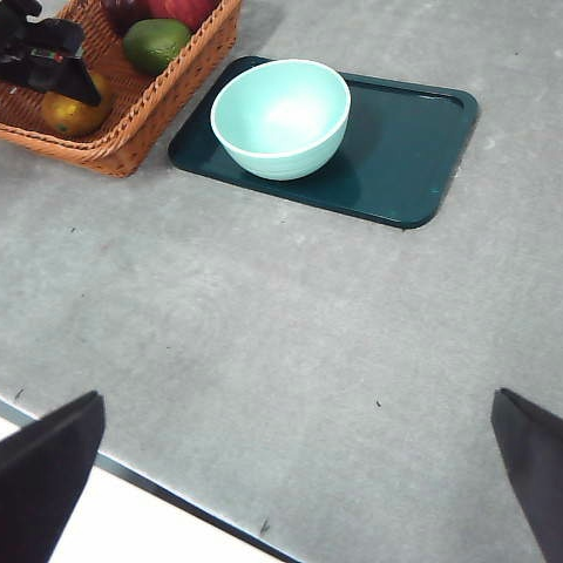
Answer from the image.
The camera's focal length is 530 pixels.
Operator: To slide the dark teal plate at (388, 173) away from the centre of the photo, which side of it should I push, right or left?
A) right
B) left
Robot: B) left
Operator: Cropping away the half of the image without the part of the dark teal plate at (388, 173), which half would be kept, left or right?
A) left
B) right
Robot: B) right
